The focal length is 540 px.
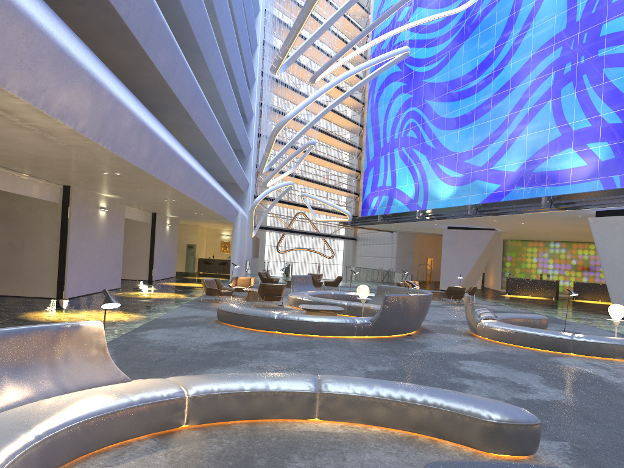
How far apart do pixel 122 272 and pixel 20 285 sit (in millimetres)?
10824

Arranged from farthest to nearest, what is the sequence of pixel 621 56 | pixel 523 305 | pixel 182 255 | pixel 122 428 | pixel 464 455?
pixel 182 255 > pixel 523 305 > pixel 621 56 > pixel 464 455 > pixel 122 428

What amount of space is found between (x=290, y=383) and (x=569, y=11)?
962 inches

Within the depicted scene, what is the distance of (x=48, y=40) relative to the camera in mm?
6492

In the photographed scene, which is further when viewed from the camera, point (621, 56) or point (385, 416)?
point (621, 56)

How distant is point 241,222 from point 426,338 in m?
23.1

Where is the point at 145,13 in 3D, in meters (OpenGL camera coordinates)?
(-3.35, 4.84, -10.91)

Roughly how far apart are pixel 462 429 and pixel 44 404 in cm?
368

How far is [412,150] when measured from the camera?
3579cm

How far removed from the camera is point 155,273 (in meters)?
27.4

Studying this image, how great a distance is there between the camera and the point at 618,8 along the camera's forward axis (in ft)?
69.8

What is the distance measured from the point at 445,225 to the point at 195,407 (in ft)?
101

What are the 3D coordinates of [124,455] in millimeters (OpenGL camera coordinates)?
(-1565, -1690, -4495)

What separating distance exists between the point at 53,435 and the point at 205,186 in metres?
16.2

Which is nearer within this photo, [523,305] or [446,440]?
[446,440]

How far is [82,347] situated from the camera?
16.8ft

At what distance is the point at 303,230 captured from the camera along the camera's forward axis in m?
51.8

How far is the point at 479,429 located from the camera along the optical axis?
16.3 ft

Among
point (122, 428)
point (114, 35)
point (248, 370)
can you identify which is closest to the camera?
point (122, 428)

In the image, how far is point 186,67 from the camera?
1471cm

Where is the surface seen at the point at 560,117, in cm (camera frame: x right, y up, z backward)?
(1095, 592, -2375)

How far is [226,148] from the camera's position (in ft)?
83.3

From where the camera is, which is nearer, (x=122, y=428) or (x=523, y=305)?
(x=122, y=428)
